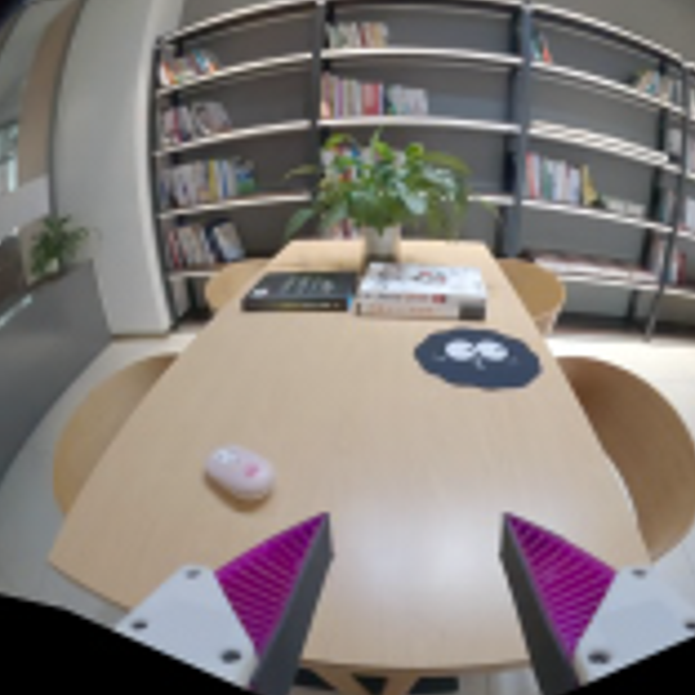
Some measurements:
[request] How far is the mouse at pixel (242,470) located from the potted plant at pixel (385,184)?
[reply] 28.1 inches.
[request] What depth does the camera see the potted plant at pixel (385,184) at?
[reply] 33.9 inches.
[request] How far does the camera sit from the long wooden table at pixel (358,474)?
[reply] 17.3 inches.
